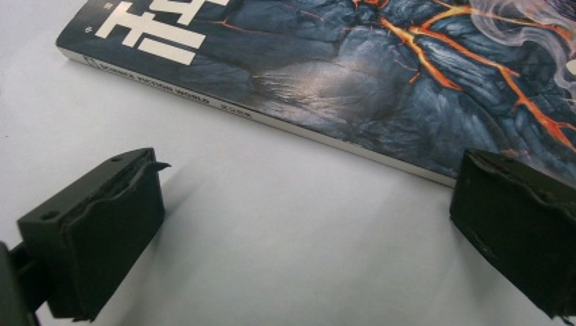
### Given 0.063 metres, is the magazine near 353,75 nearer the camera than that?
No.

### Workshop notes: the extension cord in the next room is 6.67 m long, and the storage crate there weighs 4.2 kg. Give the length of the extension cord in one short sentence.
The extension cord is 6.67 m long.

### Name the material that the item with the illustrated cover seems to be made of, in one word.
Paper

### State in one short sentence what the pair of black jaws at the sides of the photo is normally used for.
They are used for gripping and picking up objects.

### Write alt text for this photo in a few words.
Gripper jaws near a science fiction magazine

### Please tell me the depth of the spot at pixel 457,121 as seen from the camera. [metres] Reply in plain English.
Approximately 0.096 metres.

